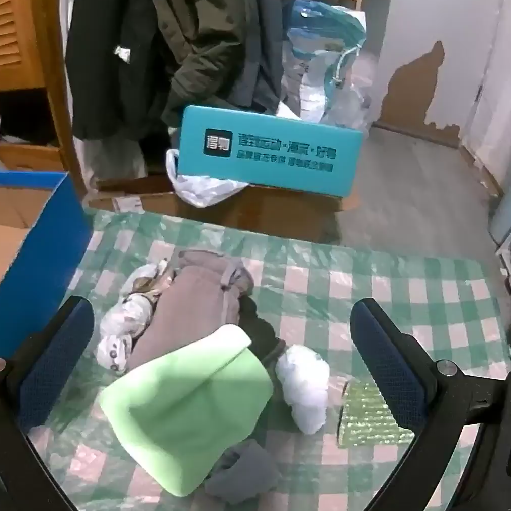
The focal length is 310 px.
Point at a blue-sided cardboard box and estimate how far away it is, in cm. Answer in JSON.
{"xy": [224, 143], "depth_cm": 56.9}
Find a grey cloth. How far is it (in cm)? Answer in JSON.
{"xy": [244, 473], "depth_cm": 19.5}
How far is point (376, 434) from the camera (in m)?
0.240
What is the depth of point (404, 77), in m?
1.299
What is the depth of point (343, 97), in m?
0.552
